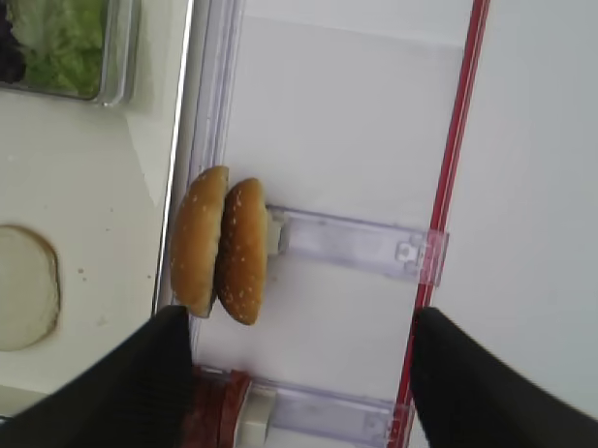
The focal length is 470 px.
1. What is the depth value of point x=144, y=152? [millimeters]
336 mm from the camera.
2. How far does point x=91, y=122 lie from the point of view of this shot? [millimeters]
I'd say 336 mm.
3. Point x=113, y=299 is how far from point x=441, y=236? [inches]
I'd say 9.5 in.
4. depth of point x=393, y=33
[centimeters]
Looks like 31.5 cm.
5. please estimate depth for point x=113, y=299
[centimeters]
It's roughly 35.2 cm from the lens.
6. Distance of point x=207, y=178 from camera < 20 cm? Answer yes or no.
no
